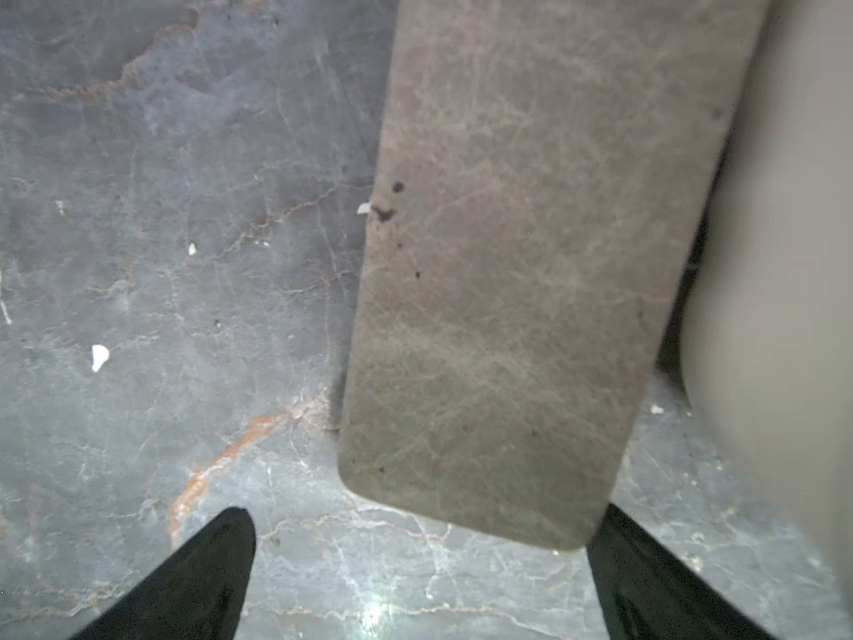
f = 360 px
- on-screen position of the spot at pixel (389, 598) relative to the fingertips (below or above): below
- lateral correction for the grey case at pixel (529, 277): right
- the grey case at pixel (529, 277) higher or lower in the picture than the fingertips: higher
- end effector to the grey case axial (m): 0.008
